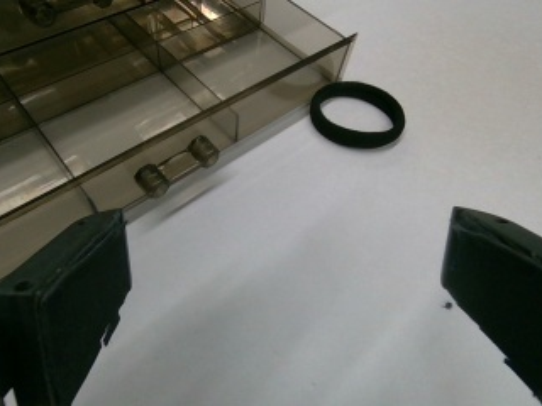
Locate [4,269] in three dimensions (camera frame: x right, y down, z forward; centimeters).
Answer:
(-9.4, 2.4, 12.3)

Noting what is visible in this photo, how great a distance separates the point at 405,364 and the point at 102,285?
0.351 feet

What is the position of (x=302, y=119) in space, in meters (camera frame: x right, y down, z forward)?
(0.016, -0.044, 0.194)

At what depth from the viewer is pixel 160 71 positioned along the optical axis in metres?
0.20

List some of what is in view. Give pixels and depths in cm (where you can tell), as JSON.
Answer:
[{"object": "hair tie", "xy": [356, 112]}, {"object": "small bar handle", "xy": [175, 163], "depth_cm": 14.7}]

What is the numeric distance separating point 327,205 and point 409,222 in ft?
0.12

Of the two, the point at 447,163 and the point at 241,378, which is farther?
the point at 447,163

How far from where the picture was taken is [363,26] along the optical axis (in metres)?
0.25

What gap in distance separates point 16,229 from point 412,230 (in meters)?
0.15

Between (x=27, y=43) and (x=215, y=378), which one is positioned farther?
(x=27, y=43)

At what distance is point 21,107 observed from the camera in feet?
0.54

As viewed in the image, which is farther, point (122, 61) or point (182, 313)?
point (122, 61)

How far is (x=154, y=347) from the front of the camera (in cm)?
12.4

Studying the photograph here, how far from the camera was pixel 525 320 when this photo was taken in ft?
0.23

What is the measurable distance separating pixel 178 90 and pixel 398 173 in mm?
120

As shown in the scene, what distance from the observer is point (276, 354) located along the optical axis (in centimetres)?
12.8

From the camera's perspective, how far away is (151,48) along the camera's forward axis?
0.20 metres

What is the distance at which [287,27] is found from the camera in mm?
215
